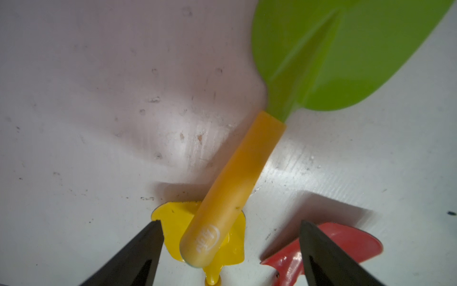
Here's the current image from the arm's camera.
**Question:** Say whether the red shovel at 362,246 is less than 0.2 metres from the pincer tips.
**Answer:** yes

